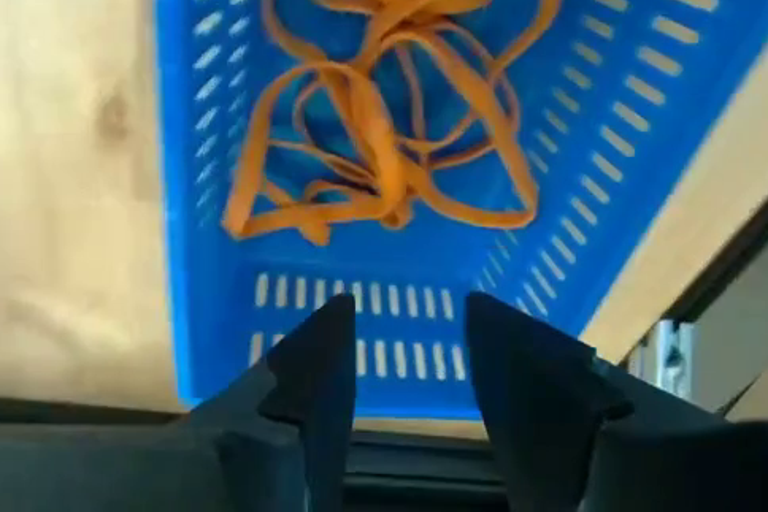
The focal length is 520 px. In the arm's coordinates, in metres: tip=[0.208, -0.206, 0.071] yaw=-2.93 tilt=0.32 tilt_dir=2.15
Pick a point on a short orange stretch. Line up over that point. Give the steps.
Short orange stretch: at (389, 179)
Where the gripper would land: (371, 183)
Gap right in the image ~ 0.004 m
Gap up in the image ~ 0.003 m
Image right, in the arm's axes = (cos(yaw), sin(yaw)) = (cos(-2.93), sin(-2.93)) = (-0.978, -0.210)
Image up, in the arm's axes = (-sin(yaw), cos(yaw)) = (0.210, -0.978)
Move = gap right * image right + gap up * image up = 0.004 * (-0.978, -0.210) + 0.003 * (0.210, -0.978) = (-0.003, -0.004) m
New position = tip + move = (0.208, -0.206) + (-0.003, -0.004) = (0.205, -0.210) m
Length of the move = sqrt((-0.003)**2 + (-0.004)**2) = 0.005 m
Lined up before moving (within 0.02 m)? 0.005 < 0.02, so yes
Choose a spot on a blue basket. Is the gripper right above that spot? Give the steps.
Blue basket: at (635, 67)
Where the gripper would land: (371, 183)
Gap right in the image ~ 0.061 m
Gap up in the image ~ 0.038 m
Image right, in the arm's axes = (cos(yaw), sin(yaw)) = (cos(-2.93), sin(-2.93)) = (-0.978, -0.210)
Image up, in the arm's axes = (-sin(yaw), cos(yaw)) = (0.210, -0.978)
Move = gap right * image right + gap up * image up = 0.061 * (-0.978, -0.210) + 0.038 * (0.210, -0.978) = (-0.052, -0.050) m
New position = tip + move = (0.208, -0.206) + (-0.052, -0.050) = (0.156, -0.256) m
Length of the move = sqrt((-0.052)**2 + (-0.050)**2) = 0.072 m
Lined up (within 0.02 m)? 0.072 >= 0.02, so no
